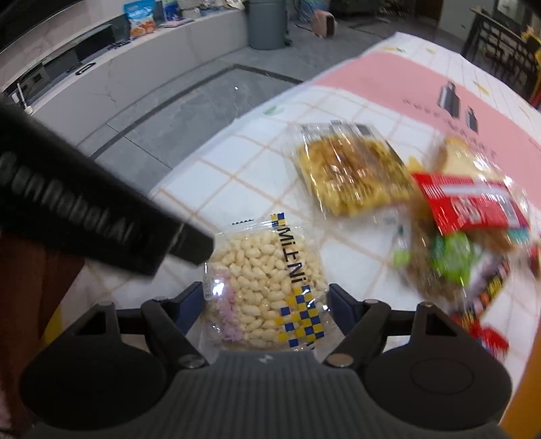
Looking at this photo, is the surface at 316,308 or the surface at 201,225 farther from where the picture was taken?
the surface at 201,225
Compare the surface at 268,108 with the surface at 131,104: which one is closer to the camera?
the surface at 268,108
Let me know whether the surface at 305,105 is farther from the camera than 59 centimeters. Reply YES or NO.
NO
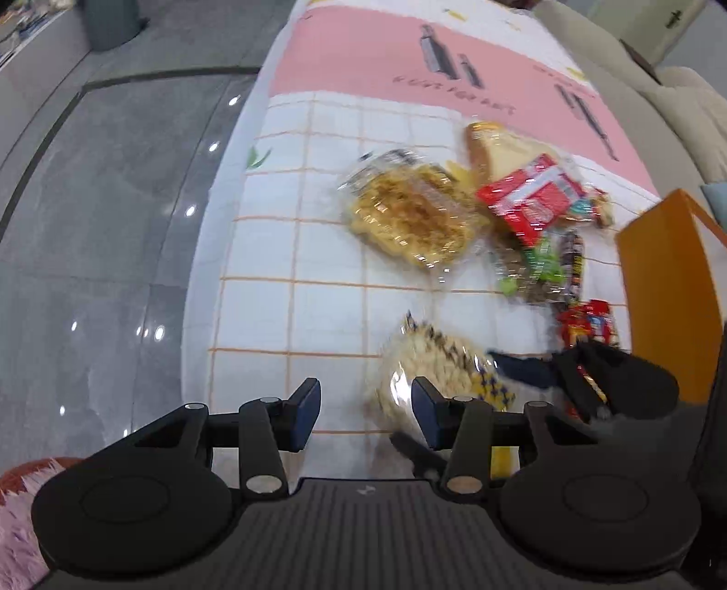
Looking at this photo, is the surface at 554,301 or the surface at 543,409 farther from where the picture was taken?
the surface at 554,301
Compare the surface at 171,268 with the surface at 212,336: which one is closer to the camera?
the surface at 212,336
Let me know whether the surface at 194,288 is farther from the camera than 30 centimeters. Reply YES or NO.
NO
